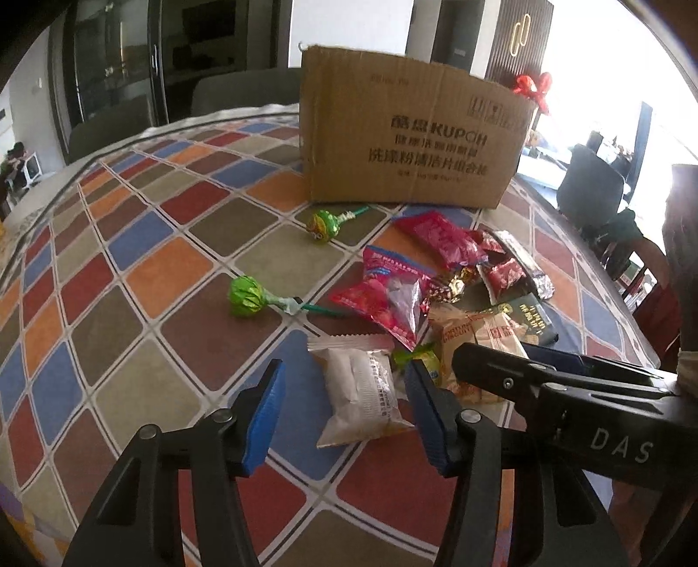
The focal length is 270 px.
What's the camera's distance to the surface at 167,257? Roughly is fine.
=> 0.19 metres
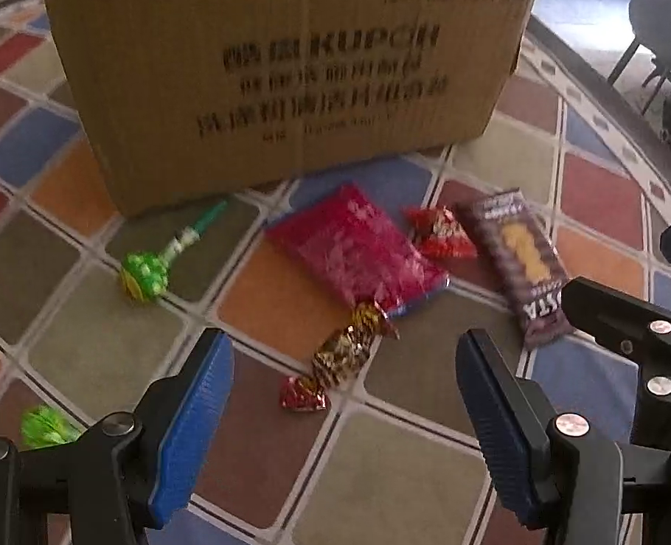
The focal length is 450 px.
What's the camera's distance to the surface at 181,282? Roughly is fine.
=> 0.22 metres
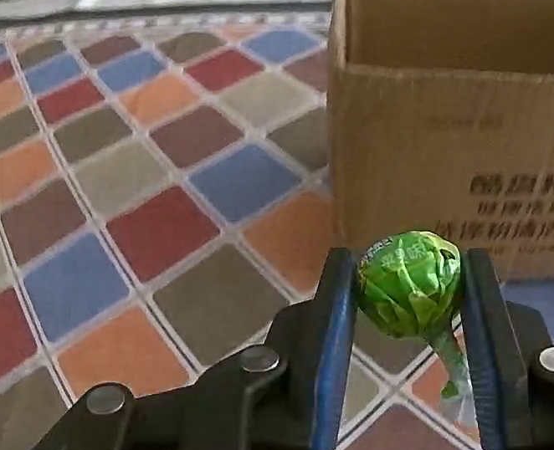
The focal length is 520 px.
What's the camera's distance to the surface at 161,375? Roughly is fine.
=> 0.29 metres
